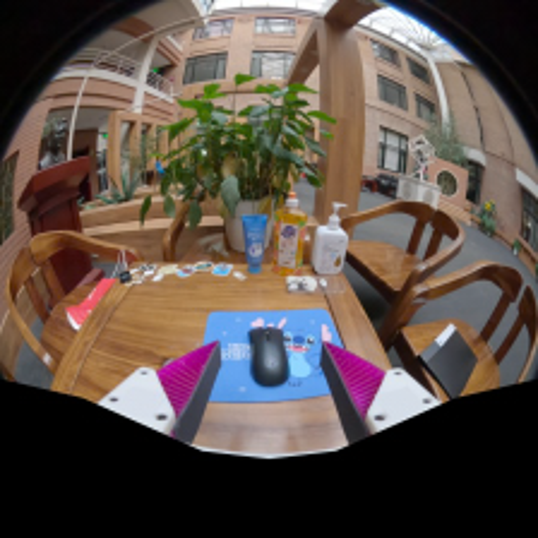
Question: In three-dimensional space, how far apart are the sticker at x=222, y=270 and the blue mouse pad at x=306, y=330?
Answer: ~30.5 cm

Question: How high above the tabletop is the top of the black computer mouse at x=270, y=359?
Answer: ~3.9 cm

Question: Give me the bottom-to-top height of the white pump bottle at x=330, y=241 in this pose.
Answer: ~12.6 cm

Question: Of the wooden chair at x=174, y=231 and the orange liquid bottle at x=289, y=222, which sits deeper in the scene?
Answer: the wooden chair

